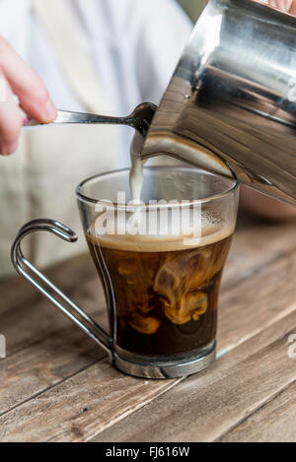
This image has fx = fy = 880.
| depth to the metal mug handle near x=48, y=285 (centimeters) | 43.8 |
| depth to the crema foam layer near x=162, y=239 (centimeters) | 41.2 |
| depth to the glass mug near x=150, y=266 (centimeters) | 41.6 |
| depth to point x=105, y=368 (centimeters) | 44.3 |
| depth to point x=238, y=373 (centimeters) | 42.7 |
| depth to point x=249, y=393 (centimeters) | 40.9 |
